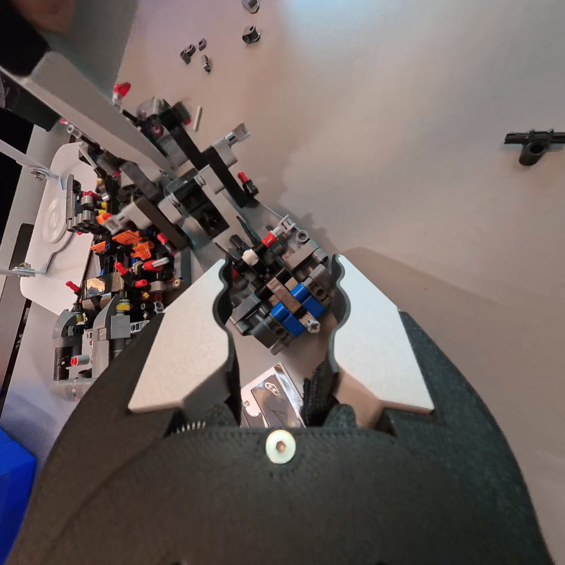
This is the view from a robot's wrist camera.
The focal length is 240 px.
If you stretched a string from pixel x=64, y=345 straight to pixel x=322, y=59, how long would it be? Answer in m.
Around 0.293 m.
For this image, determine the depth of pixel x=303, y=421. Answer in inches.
Around 5.8 in.
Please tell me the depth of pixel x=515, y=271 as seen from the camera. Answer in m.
Around 0.113 m.
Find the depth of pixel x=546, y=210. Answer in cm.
Around 11.2 cm.
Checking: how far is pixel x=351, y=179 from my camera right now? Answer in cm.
Around 15.5 cm.
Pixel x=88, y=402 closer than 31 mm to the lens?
No.
